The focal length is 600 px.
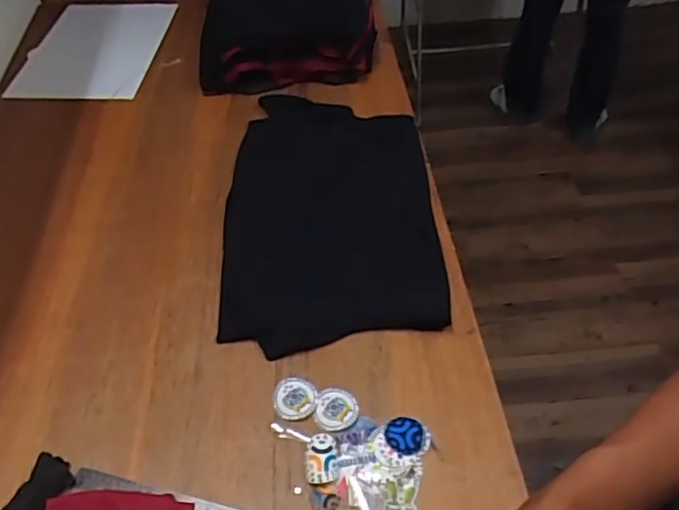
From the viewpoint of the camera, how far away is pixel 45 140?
4.059 feet

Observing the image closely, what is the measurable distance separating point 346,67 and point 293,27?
145mm

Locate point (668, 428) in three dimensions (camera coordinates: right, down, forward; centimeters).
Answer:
(22.5, 11.9, 41.2)

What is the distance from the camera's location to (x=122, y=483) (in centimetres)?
75.1

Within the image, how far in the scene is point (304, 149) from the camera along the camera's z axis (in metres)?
1.204

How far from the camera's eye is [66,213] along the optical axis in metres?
1.078

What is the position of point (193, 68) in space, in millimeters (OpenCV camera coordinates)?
(-317, -403, 1307)

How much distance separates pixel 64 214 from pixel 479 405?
0.779m

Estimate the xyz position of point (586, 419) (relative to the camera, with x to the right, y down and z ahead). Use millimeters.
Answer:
(679, 451, 1657)

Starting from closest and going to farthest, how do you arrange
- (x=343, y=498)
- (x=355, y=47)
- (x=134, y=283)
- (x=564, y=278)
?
(x=343, y=498) → (x=134, y=283) → (x=355, y=47) → (x=564, y=278)

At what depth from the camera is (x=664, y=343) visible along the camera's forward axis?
1.797 metres

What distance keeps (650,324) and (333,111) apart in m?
1.246

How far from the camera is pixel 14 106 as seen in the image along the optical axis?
1316 mm

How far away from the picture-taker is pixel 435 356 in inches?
34.10

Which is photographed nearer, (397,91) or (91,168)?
(91,168)

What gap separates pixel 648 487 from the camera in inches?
15.33

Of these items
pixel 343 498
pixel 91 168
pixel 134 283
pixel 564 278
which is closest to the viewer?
pixel 343 498

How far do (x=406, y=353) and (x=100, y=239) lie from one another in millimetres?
561

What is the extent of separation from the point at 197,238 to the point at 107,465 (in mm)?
392

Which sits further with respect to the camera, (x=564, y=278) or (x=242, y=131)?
(x=564, y=278)

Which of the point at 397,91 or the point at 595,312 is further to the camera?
the point at 595,312

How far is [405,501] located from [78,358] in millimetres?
509

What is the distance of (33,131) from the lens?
4.138 feet
